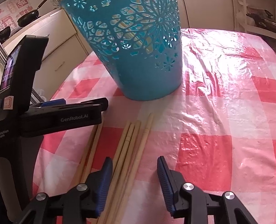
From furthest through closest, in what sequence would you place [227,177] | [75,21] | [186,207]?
[75,21] > [227,177] > [186,207]

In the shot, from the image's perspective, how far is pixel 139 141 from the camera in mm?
148

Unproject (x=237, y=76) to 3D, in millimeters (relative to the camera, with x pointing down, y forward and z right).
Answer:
(-58, 167, 149)

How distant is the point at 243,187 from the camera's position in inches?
3.22

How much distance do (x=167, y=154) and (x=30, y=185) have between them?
157 mm

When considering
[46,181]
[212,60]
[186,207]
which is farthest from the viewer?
[212,60]

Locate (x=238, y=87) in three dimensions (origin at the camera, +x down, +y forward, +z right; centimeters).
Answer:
(-3.7, 15.4, 13.8)

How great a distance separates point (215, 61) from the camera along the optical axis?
0.203m

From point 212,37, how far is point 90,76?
0.965ft

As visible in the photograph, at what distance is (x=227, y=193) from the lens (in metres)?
0.062

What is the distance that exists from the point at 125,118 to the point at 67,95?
0.164 meters

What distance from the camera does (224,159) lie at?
106 mm

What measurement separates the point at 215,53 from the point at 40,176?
1.183 feet

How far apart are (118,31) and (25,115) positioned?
0.107m

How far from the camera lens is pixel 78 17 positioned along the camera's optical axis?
104mm

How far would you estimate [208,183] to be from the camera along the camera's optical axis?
0.097m

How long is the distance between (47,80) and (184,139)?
1.273 metres

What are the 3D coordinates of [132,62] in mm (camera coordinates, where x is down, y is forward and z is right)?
(-52, 139, -5)

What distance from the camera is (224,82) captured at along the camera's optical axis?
6.59 inches

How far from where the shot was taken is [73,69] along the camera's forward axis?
4.282ft

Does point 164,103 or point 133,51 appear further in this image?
point 164,103

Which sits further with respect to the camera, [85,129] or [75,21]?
[85,129]
